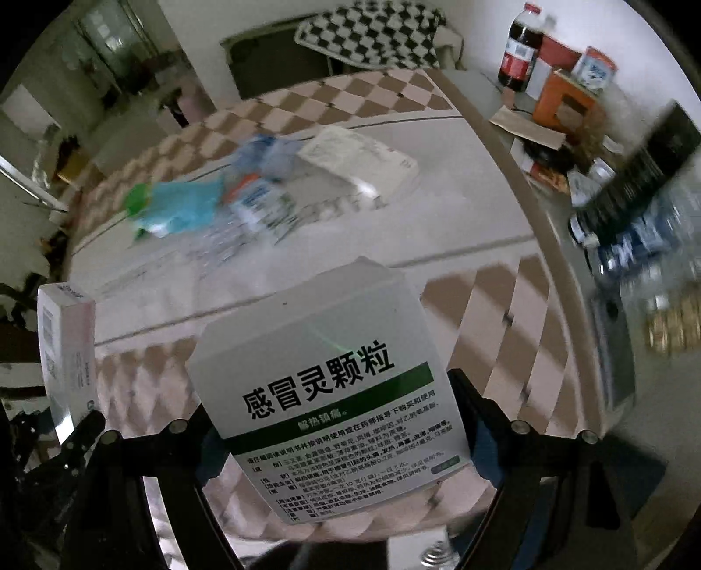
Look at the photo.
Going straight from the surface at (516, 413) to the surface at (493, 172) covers 29.8cm.
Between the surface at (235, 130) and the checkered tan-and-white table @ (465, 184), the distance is 36.9cm.
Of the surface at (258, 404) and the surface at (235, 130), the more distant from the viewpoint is the surface at (235, 130).
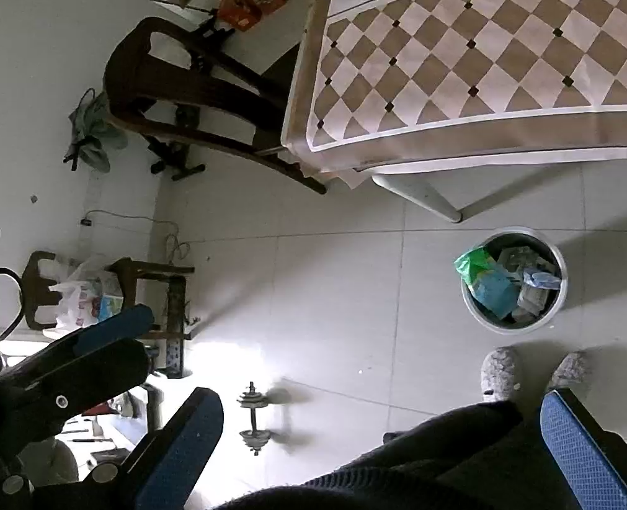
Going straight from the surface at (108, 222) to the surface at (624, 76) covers 252.5cm.
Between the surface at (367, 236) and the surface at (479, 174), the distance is 46.5cm.
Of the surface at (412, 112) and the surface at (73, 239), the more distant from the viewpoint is the surface at (73, 239).
